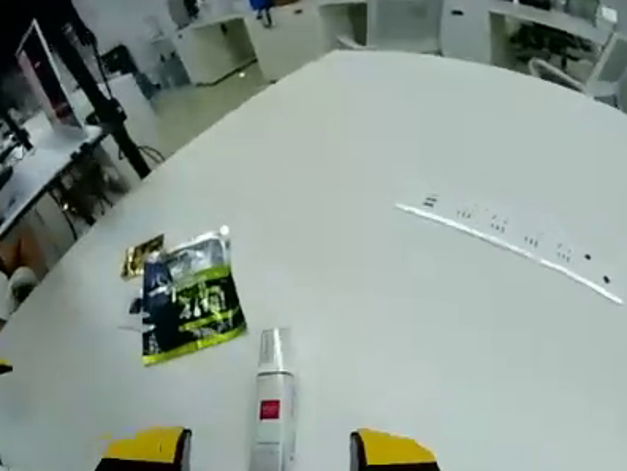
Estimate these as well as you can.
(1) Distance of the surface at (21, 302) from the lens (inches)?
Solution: ~27.2 in
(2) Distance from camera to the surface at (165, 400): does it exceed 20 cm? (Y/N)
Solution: Y
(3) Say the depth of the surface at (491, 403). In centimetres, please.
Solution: ~21.2 cm
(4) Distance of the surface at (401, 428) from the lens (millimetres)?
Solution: ~215 mm
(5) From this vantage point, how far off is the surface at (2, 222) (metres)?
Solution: ~0.383 m
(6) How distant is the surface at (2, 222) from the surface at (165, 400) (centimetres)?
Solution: ~44.9 cm
